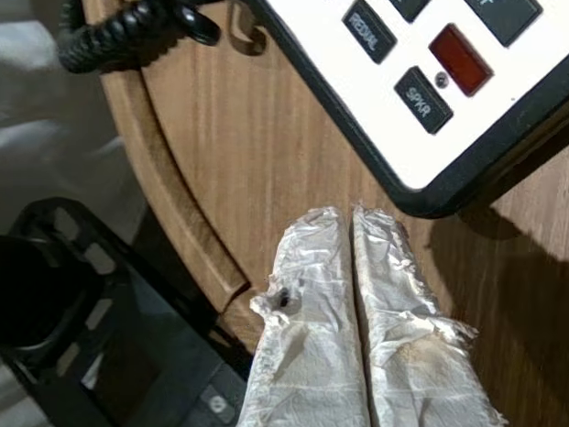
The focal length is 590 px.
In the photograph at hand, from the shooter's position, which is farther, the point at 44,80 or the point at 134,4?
the point at 44,80

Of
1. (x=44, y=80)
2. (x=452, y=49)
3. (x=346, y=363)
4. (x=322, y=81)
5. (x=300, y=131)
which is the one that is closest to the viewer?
(x=346, y=363)

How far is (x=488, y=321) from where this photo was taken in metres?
0.177

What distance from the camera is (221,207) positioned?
9.23 inches

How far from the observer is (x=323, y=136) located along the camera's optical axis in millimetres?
202

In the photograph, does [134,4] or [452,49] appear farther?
[134,4]

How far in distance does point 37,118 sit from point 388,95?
41.2 centimetres

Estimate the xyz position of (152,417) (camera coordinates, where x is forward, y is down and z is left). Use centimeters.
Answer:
(41.9, 14.8, 9.7)

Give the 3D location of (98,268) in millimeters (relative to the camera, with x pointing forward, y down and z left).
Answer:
(474, 44, 151)

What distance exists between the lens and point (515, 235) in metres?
0.168

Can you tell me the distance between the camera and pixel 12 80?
1.455 ft

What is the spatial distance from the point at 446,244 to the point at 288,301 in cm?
9.9

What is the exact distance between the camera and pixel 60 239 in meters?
0.488

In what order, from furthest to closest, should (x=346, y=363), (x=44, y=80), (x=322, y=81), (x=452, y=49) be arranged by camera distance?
(x=44, y=80) > (x=322, y=81) > (x=452, y=49) > (x=346, y=363)

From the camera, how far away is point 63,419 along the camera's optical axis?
1.490ft

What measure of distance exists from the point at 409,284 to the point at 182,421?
34.7cm

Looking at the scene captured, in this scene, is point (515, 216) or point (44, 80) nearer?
point (515, 216)

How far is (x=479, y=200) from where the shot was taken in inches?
6.83

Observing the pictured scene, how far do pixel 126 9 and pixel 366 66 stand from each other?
0.356 ft

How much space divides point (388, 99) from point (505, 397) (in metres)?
0.099

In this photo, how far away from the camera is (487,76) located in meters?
0.131

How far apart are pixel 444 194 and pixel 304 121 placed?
0.073 metres

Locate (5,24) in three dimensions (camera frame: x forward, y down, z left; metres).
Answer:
(0.424, -0.131, 0.196)
